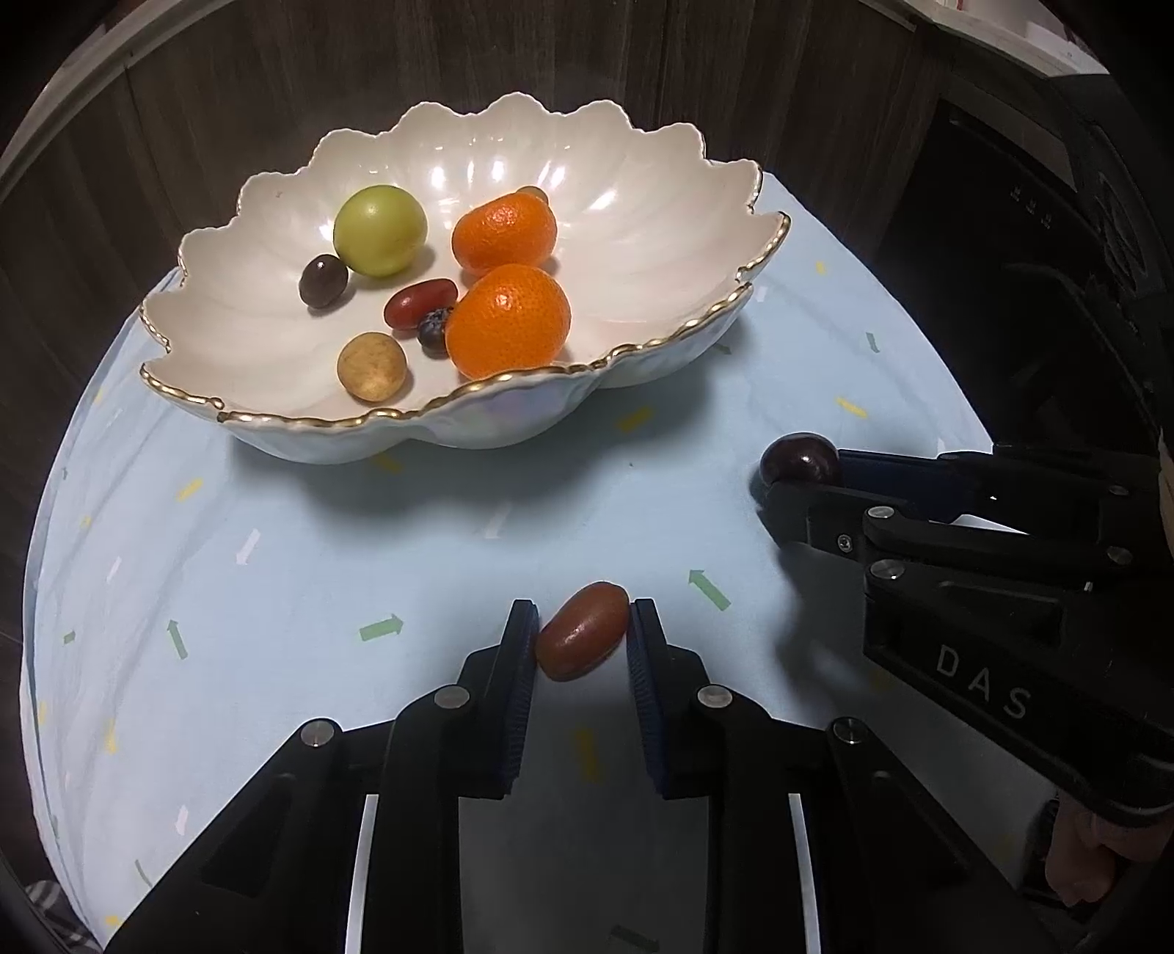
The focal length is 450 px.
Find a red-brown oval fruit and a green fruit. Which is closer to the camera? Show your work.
Red-brown oval fruit: pixel (582, 644), depth ~ 11.2 cm
Green fruit: pixel (380, 229), depth ~ 16.8 cm
Comparison: 11.2 < 16.8
Closer: red-brown oval fruit
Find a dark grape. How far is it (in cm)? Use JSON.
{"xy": [322, 281], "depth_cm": 17.2}
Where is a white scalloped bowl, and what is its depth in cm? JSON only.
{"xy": [469, 388], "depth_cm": 8.3}
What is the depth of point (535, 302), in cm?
13.6
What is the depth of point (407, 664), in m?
0.121
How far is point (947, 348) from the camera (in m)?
0.471
